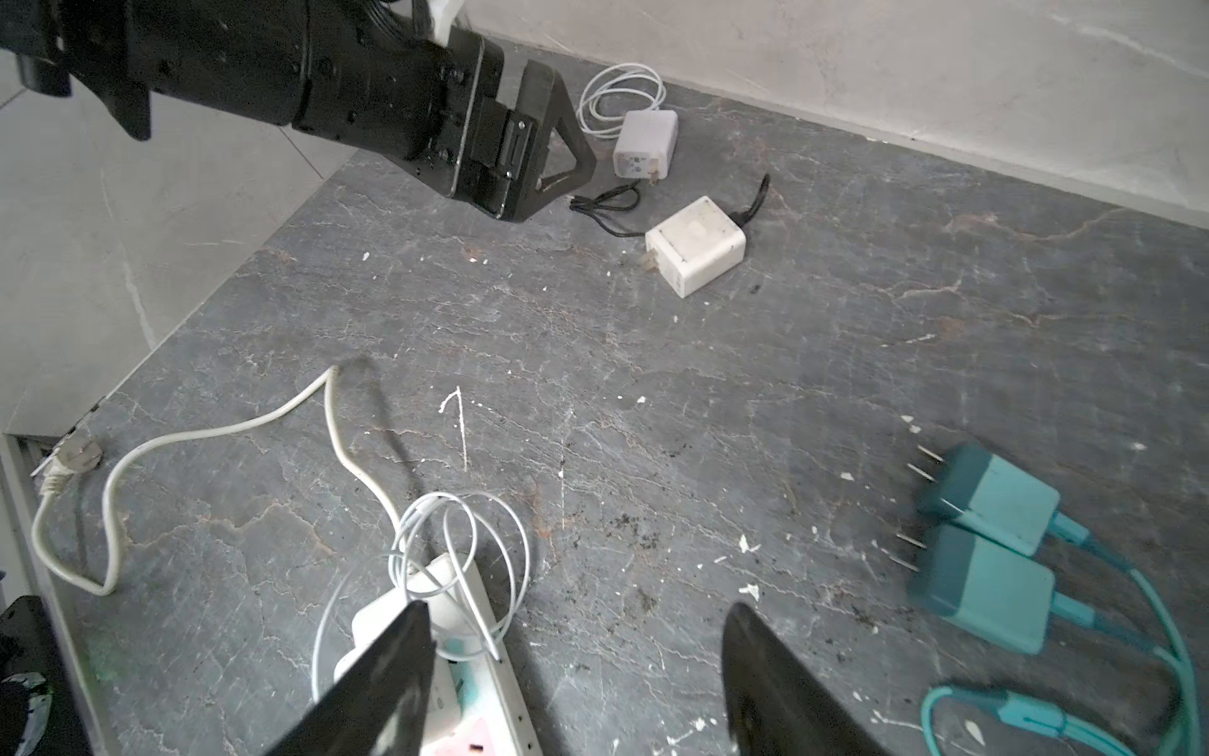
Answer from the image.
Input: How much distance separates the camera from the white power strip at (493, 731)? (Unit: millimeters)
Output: ~227 mm
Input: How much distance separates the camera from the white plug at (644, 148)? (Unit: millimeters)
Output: ~381 mm
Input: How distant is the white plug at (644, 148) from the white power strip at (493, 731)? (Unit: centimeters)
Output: ~42 cm
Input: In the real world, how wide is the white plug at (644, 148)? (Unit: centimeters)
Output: ~5 cm
